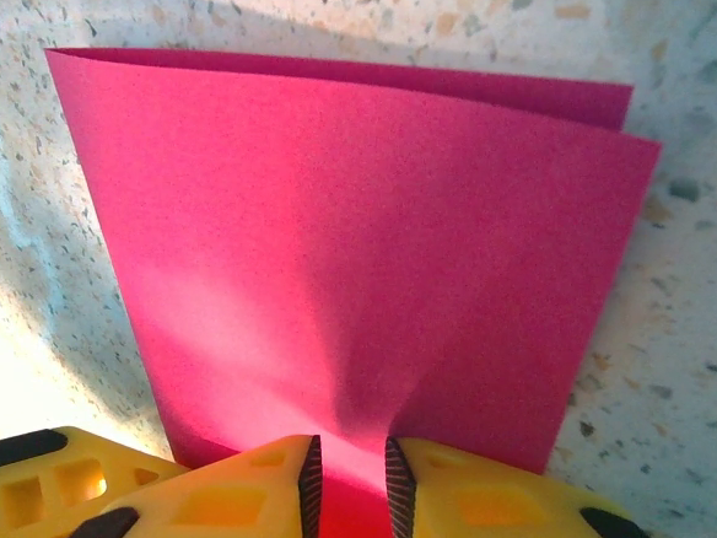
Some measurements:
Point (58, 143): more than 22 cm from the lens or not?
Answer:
Nope.
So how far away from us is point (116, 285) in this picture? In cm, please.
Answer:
Approx. 12.6 cm.
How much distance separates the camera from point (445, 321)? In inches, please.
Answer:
Approx. 2.8 in.
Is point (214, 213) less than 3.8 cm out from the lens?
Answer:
Nope.
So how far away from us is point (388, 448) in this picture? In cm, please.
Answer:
Approx. 8.8 cm.
